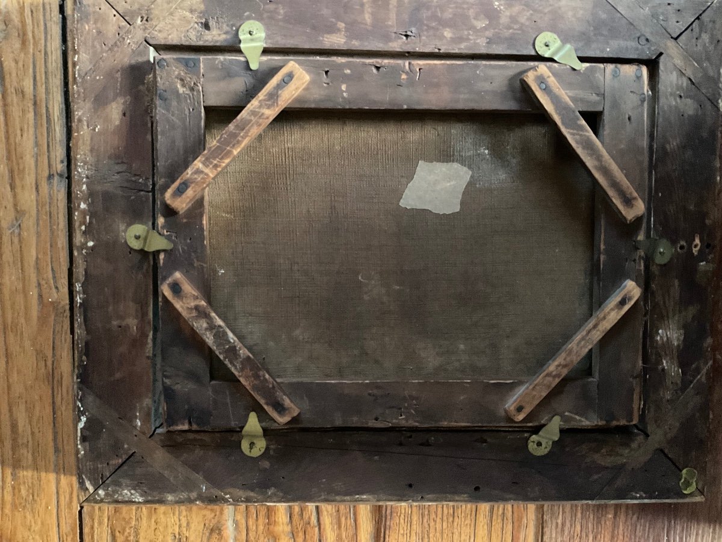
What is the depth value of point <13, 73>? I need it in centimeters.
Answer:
63.9 centimeters.
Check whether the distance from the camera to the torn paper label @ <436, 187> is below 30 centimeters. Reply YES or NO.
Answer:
NO.
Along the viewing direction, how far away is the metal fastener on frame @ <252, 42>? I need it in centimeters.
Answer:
59.8 centimeters.
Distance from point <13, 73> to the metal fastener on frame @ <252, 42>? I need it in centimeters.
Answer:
21.2 centimeters.
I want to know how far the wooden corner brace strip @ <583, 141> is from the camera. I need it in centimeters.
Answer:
60.5 centimeters.
